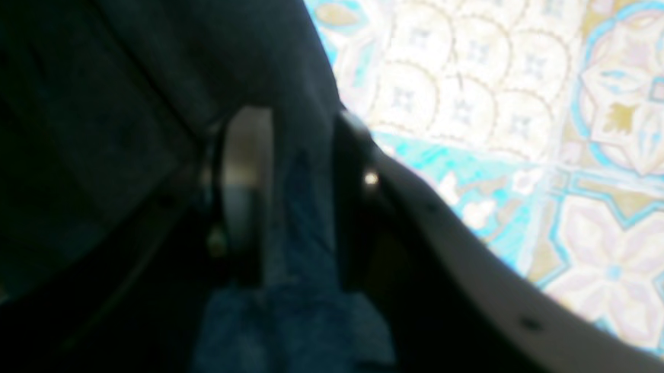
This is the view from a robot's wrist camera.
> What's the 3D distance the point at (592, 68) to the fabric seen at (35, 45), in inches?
~9.0 in
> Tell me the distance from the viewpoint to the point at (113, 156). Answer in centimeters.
~13.5 cm
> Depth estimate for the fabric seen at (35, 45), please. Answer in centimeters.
~12.6 cm
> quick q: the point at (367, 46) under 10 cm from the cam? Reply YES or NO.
NO
